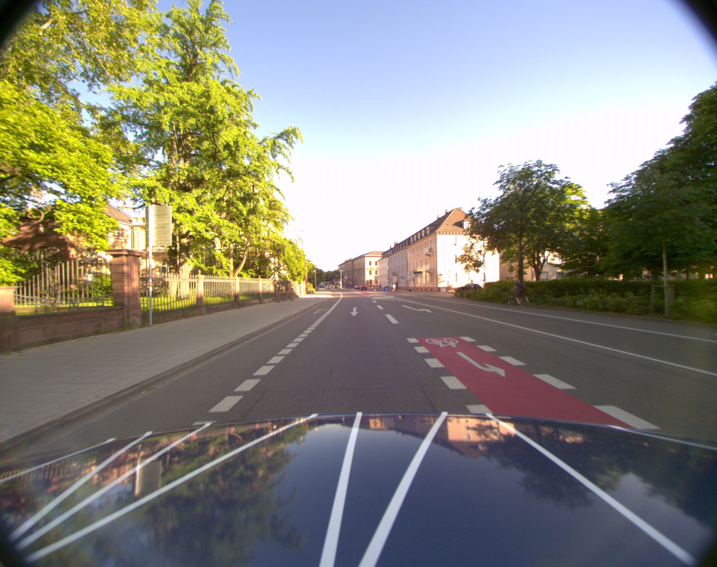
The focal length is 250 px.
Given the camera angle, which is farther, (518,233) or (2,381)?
(518,233)

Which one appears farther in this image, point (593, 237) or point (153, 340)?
point (593, 237)

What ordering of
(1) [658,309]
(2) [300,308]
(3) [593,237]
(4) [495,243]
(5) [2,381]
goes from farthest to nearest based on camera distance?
(3) [593,237]
(4) [495,243]
(2) [300,308]
(1) [658,309]
(5) [2,381]

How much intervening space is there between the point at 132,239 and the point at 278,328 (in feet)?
115

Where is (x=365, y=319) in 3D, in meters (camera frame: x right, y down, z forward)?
(0.25, 1.61, 12.08)

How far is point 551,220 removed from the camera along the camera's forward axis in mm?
17205

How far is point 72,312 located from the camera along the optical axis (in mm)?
8712

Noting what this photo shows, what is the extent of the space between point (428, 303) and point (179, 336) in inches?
655

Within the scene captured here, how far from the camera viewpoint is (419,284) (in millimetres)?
57872

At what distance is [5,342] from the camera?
5.74 meters

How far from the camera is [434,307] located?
16.8 m

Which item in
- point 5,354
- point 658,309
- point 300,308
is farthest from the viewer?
point 300,308

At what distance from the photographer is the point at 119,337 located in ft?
26.4

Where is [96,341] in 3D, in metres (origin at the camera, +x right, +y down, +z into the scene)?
(-7.88, 1.65, 7.54)

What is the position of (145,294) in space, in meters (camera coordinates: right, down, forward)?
(-8.21, 0.30, 9.63)

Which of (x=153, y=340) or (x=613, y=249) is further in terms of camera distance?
(x=613, y=249)

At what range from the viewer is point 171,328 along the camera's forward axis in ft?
32.3

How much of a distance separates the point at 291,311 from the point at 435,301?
13537 mm

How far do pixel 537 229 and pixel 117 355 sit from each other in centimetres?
2280

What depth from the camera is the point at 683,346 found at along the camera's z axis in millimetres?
6335

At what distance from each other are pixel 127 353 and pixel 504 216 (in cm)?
1983

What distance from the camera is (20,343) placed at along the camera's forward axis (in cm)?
603

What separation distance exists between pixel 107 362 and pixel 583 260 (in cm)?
3260
